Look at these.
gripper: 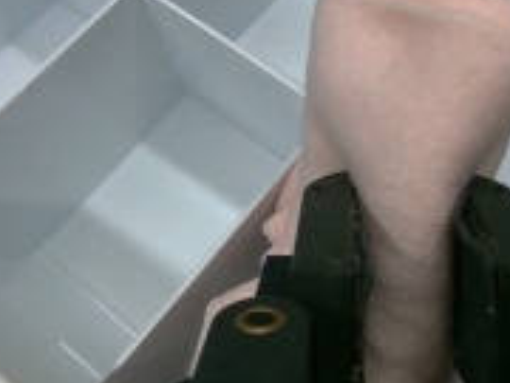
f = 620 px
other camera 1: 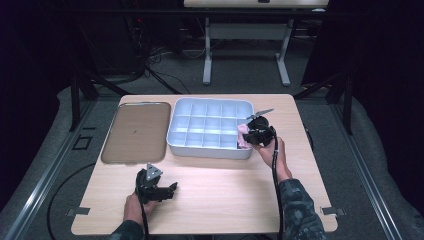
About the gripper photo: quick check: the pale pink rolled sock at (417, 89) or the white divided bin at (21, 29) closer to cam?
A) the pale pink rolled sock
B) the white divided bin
A

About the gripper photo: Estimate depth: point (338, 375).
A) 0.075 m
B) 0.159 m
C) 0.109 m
A

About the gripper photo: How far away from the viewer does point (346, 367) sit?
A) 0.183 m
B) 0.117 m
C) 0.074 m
C

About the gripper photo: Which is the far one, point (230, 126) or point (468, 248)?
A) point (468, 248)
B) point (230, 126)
B

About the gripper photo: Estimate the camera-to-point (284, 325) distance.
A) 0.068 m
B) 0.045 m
A

